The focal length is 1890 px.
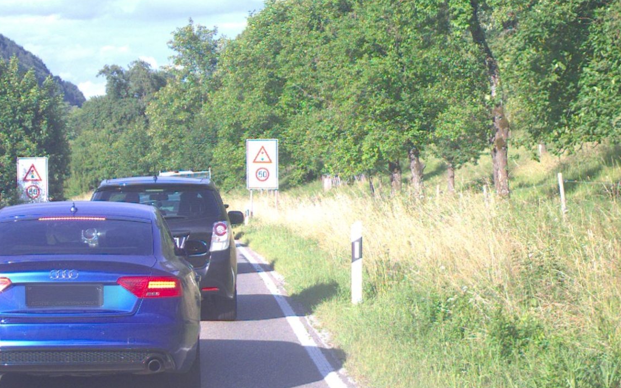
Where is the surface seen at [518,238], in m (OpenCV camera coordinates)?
(2.52, 0.54, 23.05)

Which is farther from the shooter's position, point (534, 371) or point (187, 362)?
point (534, 371)

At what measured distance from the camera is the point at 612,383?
12.1 meters

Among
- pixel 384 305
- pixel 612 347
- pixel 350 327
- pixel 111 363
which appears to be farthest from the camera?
pixel 384 305

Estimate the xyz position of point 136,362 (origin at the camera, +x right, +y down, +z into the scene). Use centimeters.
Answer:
(-115, 111, 1249)

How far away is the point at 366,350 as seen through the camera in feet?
55.7

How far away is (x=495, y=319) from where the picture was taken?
50.9ft

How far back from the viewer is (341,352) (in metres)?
17.4

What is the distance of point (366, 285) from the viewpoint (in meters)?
23.8

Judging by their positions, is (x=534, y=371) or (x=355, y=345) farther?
(x=355, y=345)

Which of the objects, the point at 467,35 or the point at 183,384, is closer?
the point at 183,384

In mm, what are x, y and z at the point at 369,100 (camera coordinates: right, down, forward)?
(1513, -2383, 48614)

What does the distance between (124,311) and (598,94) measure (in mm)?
20084

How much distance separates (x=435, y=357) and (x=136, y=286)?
3280mm

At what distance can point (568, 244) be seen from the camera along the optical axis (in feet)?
75.8

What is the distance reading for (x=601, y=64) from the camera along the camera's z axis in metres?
31.9

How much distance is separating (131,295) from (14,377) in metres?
0.94

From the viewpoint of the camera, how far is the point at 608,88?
3160cm

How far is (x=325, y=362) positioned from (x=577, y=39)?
1649 centimetres

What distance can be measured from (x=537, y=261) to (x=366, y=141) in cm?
3471

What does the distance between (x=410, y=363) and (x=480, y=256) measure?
887 centimetres

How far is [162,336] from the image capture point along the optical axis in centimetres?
1248

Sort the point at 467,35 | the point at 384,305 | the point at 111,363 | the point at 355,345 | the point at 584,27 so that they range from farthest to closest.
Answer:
the point at 467,35 > the point at 584,27 > the point at 384,305 > the point at 355,345 > the point at 111,363
